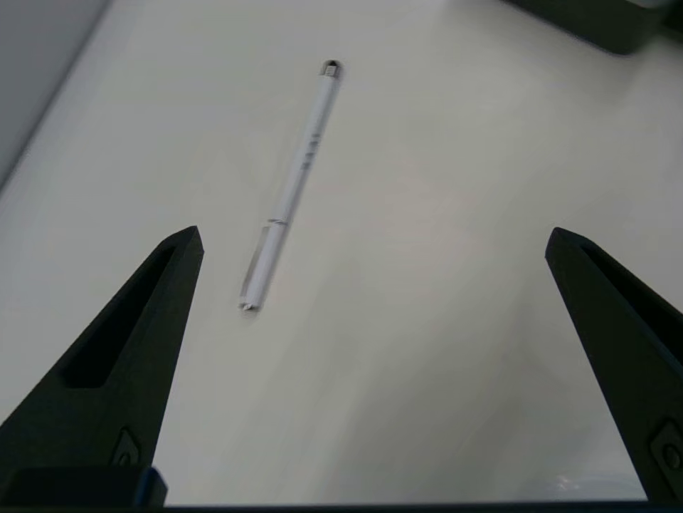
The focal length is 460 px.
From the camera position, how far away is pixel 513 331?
216mm

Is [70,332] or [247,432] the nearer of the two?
[247,432]

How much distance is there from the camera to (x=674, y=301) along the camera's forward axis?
0.20m

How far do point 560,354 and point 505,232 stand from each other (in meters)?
0.06

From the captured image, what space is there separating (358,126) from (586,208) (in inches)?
4.74

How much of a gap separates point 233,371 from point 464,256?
131 millimetres

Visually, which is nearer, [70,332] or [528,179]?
[528,179]

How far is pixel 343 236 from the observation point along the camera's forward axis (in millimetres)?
237

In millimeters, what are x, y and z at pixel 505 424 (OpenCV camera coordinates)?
(76, 78, 210)

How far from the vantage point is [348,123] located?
24.5cm

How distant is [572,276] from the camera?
0.11 meters

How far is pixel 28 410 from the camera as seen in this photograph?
0.07 m

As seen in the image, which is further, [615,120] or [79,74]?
[79,74]

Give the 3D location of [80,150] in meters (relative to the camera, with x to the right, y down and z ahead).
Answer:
(-0.155, -0.063, 0.272)

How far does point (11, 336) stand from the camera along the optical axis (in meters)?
0.26

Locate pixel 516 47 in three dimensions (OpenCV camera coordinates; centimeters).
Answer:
(9.0, -10.8, 23.5)

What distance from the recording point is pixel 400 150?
23.8cm

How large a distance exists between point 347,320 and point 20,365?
7.47 inches

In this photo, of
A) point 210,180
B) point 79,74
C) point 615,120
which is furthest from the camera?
point 79,74

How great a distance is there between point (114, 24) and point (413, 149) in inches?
7.92

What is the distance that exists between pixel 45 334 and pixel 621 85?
1.092 feet

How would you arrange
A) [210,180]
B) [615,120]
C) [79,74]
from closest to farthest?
[615,120], [210,180], [79,74]

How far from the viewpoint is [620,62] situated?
0.738ft
